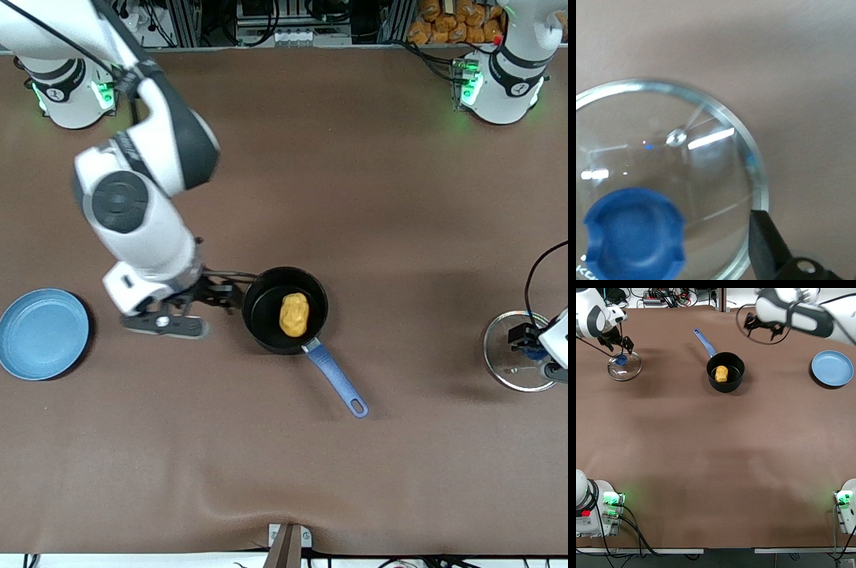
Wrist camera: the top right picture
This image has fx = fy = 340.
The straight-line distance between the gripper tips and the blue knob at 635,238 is 2 cm.
